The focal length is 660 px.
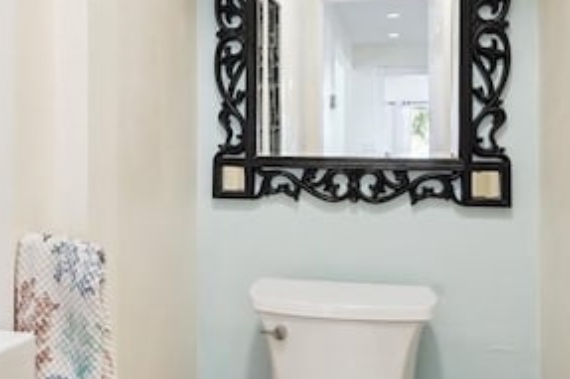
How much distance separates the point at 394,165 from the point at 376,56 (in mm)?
303

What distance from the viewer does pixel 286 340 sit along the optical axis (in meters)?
1.64

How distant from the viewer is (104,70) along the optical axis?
123 cm

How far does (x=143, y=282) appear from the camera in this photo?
148 centimetres

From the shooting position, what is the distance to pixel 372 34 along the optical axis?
1835mm

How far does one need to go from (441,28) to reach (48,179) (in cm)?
112

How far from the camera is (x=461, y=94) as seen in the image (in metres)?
1.76

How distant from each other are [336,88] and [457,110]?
12.8 inches

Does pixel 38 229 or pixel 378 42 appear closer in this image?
pixel 38 229

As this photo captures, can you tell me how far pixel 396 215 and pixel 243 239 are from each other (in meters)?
0.43

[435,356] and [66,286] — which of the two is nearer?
[66,286]

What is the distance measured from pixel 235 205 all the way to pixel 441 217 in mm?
564

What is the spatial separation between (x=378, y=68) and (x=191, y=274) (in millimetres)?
767

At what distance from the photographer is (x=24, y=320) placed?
3.44 ft

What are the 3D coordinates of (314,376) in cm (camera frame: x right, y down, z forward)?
(7, 46, 162)

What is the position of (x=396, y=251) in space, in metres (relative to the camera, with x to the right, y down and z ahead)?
(0.30, 0.17, 1.82)

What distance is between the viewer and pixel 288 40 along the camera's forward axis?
186cm

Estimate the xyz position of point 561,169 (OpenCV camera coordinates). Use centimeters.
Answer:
(58, -4, 147)

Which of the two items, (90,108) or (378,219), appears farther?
(378,219)

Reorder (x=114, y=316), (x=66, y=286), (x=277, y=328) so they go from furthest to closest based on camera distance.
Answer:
(x=277, y=328) → (x=114, y=316) → (x=66, y=286)

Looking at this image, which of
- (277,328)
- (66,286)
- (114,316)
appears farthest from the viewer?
(277,328)

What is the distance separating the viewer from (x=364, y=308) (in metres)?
1.59

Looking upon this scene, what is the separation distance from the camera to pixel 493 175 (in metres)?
1.76
